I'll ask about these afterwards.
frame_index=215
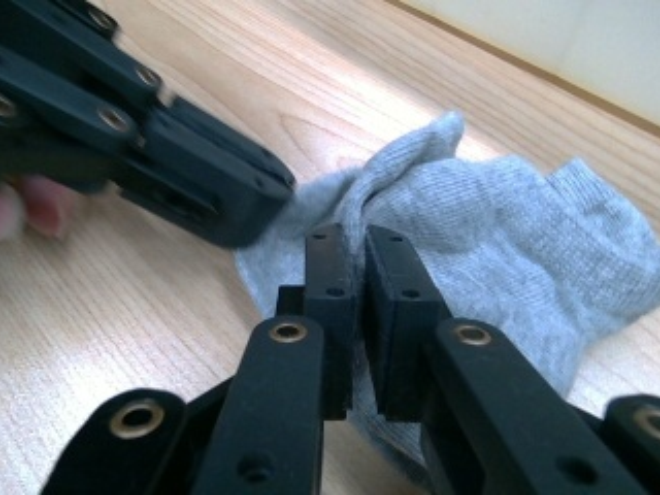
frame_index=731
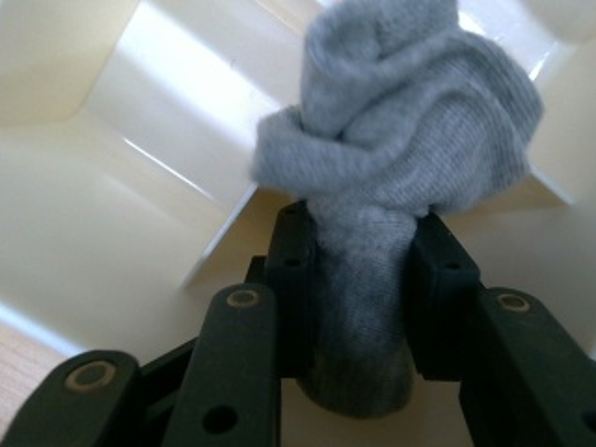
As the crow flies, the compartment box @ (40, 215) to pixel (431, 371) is 8.5 cm.
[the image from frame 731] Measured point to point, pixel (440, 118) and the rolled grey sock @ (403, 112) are 0.7 cm apart.
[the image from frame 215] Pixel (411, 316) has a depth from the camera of 7.2 cm.
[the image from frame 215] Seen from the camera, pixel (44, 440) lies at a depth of 11.2 cm.
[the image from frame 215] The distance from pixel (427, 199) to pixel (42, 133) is 8.1 cm.
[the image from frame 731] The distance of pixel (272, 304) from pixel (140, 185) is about 7.2 cm.
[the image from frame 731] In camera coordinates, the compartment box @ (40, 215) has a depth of 8.5 cm.
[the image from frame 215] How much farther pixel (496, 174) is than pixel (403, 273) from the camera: 3.3 cm.
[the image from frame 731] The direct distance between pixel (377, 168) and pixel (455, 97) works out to 2.0 cm.
